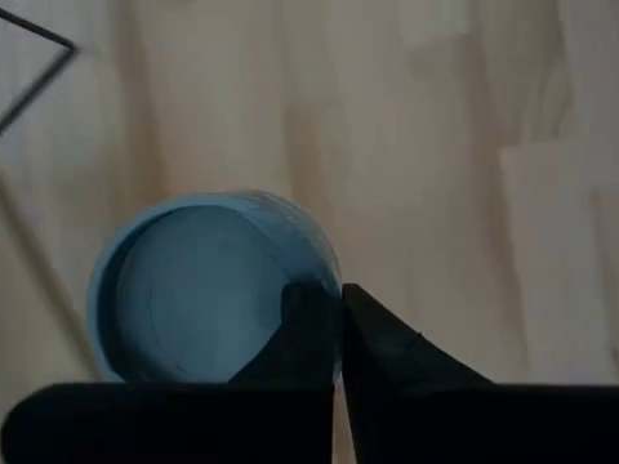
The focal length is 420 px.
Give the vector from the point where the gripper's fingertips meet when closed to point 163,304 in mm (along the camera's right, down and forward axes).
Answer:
(-48, -1, 2)

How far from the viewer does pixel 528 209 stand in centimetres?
26.8

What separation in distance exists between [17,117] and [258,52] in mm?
246

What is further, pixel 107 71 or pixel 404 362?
pixel 107 71

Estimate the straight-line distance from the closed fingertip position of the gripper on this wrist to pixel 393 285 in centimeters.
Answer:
19.0

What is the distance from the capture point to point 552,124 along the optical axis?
0.861 feet

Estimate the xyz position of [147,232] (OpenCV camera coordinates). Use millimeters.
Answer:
(-44, 0, 111)

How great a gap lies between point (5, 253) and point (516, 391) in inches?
9.23

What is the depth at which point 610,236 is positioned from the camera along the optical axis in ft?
0.837

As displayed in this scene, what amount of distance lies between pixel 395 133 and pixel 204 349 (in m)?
0.223

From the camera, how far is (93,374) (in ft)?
0.627

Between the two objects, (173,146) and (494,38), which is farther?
(173,146)

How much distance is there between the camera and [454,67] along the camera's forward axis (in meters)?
0.277

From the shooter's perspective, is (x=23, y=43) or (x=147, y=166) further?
(x=23, y=43)

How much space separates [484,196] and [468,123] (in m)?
0.049

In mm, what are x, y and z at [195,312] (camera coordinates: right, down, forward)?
(-30, 21, 110)

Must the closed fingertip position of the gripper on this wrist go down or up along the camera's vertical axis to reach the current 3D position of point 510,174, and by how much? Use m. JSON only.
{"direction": "up", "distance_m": 0.057}

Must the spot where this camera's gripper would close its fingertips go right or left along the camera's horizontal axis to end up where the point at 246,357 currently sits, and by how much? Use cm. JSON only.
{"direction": "left", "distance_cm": 2.5}

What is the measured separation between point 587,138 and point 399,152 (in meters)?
0.114

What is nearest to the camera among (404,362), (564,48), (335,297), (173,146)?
(404,362)

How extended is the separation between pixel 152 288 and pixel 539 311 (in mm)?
248

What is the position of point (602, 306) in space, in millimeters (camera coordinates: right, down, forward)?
(181, 46, 257)

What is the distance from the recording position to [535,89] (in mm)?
264

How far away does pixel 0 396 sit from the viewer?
20.2cm

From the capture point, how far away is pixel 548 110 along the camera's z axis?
263 millimetres

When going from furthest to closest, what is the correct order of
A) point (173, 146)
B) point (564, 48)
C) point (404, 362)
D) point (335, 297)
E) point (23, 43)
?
1. point (23, 43)
2. point (173, 146)
3. point (564, 48)
4. point (335, 297)
5. point (404, 362)

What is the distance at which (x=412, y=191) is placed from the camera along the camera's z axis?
0.287 m
